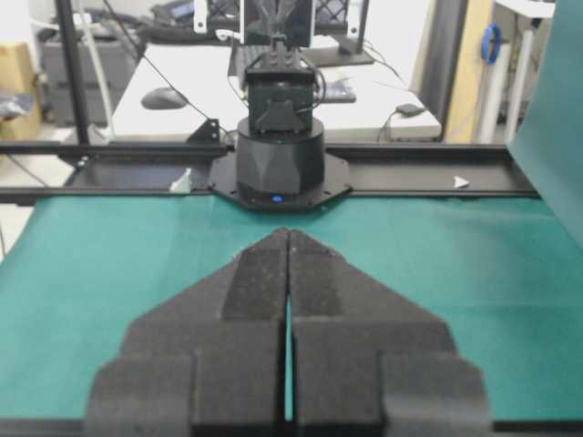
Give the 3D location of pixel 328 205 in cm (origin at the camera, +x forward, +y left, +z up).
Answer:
(80.7, -5.5, 3.0)

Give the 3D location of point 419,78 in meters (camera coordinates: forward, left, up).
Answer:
(2.023, -0.450, 0.508)

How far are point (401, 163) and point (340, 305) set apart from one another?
0.860 metres

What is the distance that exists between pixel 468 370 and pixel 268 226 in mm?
674

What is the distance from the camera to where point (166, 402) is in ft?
0.256

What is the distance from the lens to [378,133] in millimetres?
1103

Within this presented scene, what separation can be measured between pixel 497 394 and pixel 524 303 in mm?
148

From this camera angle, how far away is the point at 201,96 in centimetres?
121.1

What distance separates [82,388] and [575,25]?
646mm

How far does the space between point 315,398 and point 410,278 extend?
0.597 meters

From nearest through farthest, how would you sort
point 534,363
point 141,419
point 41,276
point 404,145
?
1. point 141,419
2. point 534,363
3. point 41,276
4. point 404,145

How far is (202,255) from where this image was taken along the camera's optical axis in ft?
2.272

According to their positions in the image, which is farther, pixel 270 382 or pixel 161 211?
pixel 161 211

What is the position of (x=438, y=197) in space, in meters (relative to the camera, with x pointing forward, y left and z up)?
(0.835, -0.213, 0.042)

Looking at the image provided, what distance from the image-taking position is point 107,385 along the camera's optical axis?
7.9cm

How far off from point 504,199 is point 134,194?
0.517 metres

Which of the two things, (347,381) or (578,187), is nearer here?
(347,381)

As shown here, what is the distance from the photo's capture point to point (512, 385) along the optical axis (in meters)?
0.523

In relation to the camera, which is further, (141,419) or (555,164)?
(555,164)

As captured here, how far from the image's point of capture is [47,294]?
0.620 m

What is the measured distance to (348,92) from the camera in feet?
4.082

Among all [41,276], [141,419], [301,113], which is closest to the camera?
[141,419]

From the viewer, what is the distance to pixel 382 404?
3.06 inches
